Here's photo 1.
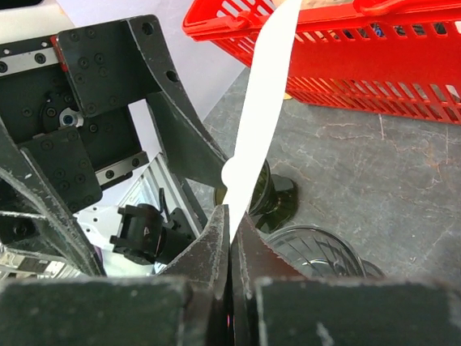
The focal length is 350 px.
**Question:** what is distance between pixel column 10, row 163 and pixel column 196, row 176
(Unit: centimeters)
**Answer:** 9.8

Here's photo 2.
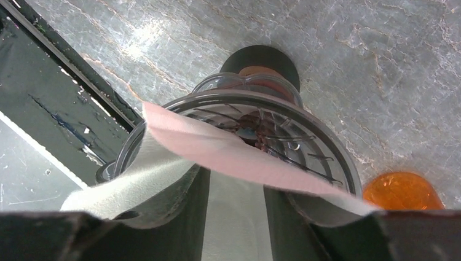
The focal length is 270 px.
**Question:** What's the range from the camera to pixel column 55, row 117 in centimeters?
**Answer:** 35.0

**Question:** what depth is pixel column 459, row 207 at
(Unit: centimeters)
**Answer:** 32.4

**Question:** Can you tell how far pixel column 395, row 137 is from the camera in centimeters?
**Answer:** 30.1

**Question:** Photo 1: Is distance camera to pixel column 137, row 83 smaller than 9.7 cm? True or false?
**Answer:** false

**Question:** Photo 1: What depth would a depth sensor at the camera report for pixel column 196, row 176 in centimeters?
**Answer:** 21.4

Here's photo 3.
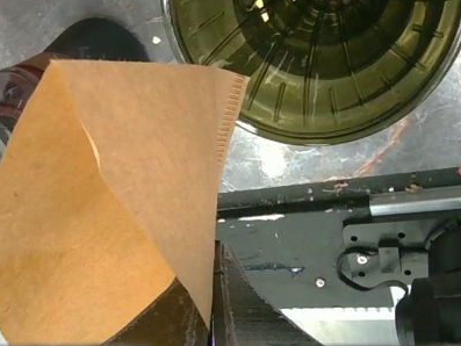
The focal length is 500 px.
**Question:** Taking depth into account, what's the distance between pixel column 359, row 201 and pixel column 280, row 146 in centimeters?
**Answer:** 8.3

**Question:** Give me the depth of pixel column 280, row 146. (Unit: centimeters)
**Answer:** 43.2

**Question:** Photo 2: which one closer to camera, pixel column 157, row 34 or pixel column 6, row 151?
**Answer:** pixel column 157, row 34

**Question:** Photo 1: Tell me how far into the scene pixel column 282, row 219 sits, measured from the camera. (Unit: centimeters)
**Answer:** 51.9

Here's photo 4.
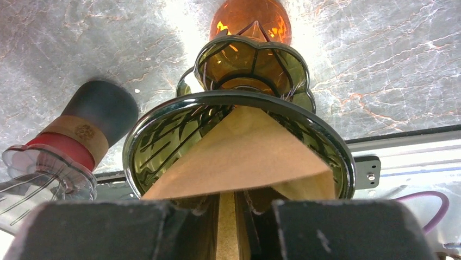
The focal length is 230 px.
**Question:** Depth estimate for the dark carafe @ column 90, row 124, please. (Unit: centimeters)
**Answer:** 27.4

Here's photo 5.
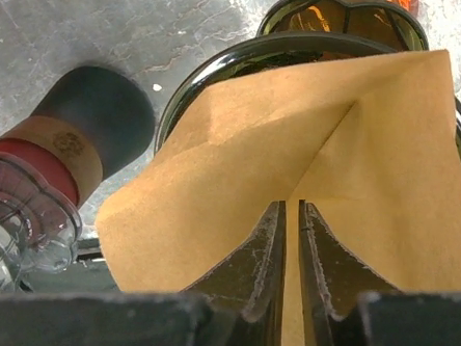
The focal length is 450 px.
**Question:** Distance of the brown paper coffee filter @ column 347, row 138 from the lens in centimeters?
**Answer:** 13.5

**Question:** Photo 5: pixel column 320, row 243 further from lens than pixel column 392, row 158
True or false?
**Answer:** false

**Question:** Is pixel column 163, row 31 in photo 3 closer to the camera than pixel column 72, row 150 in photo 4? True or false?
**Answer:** false

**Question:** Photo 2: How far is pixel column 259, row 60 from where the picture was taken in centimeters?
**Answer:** 26.6

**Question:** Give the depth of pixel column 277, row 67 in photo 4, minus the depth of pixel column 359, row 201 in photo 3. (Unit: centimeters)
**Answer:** -29.5

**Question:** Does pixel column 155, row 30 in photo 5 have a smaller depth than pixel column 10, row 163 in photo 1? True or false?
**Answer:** false

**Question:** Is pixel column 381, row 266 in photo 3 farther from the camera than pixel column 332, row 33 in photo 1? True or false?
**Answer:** true

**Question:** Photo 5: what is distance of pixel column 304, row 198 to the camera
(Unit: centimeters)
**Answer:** 14.2

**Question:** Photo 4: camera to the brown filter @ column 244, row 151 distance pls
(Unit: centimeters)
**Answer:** 8.3

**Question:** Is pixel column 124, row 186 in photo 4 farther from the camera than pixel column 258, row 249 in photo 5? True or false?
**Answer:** true

